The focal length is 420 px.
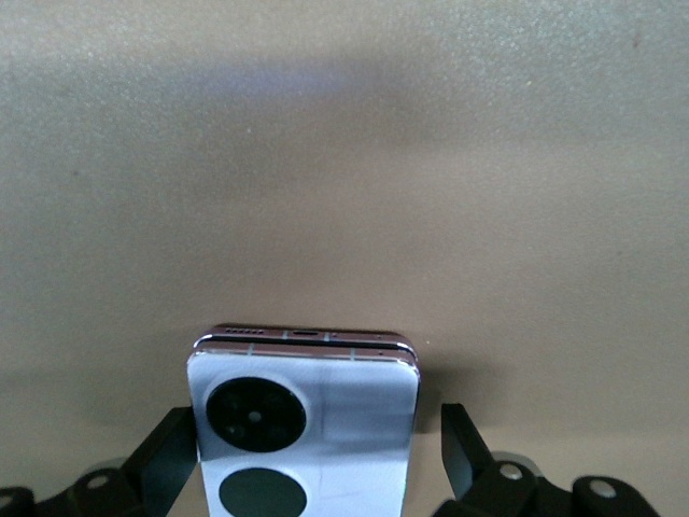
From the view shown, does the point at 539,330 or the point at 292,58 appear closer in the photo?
the point at 292,58

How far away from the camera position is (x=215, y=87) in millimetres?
104

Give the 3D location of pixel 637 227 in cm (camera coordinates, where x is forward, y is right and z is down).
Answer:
(11.7, 8.3, -0.9)

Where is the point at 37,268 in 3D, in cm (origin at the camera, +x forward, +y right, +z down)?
(12.6, -9.5, 0.3)

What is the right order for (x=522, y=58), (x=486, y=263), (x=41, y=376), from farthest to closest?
(x=41, y=376), (x=486, y=263), (x=522, y=58)

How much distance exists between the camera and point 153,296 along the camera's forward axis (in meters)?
0.13

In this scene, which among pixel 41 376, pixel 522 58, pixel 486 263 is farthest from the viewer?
pixel 41 376

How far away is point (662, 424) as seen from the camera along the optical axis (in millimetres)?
147

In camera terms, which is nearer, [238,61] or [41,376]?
[238,61]

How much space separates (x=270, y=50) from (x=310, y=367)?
0.283 ft

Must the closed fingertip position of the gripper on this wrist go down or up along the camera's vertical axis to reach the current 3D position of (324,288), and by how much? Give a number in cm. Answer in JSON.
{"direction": "up", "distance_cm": 5.1}

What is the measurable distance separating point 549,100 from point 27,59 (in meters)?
0.13

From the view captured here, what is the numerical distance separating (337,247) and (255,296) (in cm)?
3.0

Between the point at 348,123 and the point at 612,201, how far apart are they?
0.08 metres

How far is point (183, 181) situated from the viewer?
0.11 meters

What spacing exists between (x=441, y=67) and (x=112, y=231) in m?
0.10

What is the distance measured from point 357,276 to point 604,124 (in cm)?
7.7

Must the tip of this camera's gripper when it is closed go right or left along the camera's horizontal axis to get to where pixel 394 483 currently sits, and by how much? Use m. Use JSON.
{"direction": "right", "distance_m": 0.027}

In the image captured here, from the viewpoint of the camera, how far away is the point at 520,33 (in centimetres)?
9.8

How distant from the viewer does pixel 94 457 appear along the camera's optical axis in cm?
15.9

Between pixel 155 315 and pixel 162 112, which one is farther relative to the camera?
pixel 155 315

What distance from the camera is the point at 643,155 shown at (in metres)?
0.11

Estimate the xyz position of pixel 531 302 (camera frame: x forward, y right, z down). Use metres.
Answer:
(0.128, 0.057, 0.013)

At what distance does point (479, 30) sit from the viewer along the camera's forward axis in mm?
98

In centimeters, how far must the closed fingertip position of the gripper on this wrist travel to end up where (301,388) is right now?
4.4

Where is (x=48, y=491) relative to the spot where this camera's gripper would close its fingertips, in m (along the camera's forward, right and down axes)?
(0.003, -0.109, 0.033)

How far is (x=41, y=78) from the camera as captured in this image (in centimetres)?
10.4
